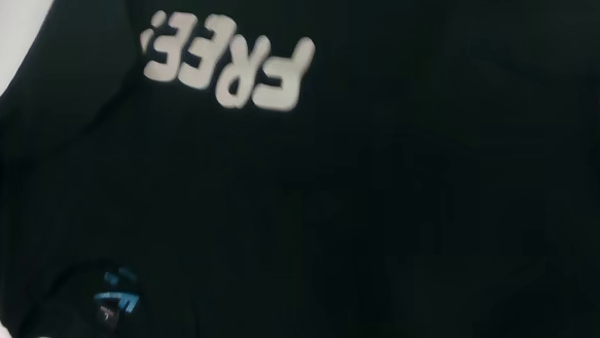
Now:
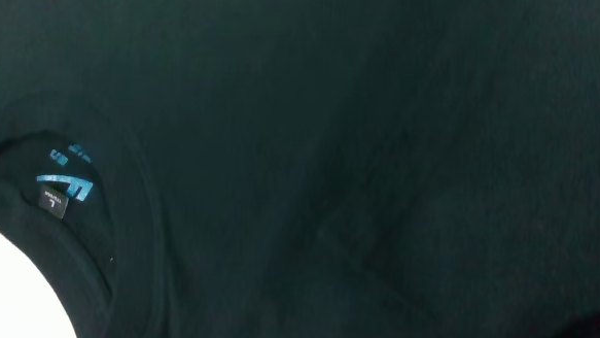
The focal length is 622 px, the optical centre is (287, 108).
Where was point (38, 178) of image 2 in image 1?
[95, 296]
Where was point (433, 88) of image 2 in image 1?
[386, 203]
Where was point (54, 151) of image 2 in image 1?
[107, 274]
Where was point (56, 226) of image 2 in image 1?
[110, 335]
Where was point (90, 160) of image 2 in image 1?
[135, 277]
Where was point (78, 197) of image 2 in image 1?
[127, 309]
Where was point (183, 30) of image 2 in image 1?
[207, 171]
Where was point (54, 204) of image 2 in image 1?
[108, 316]
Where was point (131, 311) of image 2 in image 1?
out of view
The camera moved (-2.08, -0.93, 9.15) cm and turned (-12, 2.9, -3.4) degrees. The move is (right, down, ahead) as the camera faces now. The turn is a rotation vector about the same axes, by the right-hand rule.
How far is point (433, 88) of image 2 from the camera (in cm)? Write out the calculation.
In image 1: (386, 203)
Lens distortion: small
Without the rotation = (386, 203) rotated by (12, -2.9, 3.4) degrees = (351, 76)
Disparity in x = 351 - 433 = -82 px
Pixels from centre = 351 - 287 = 64 px
Depth = (focal length * move right - pixels from centre * move ahead) / disparity = (622 * (-2.08) - 64 * 9.15) / (-82) = (-1293.76 - 585.6) / (-82) = -1879.36 / (-82) = 22.9 cm
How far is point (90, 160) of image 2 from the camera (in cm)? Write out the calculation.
In image 1: (135, 277)
Lens distortion: small
Without the rotation = (135, 277) rotated by (12, -2.9, 3.4) degrees = (101, 134)
Disparity in y = 134 - 160 = -26 px
Pixels from centre = 134 - 108 = 26 px
Depth = (focal length * move down - pixels from centre * move ahead) / disparity = (622 * (-0.93) - 26 * 9.15) / (-26) = (-578.46 - 237.9) / (-26) = -816.36 / (-26) = 31.4 cm
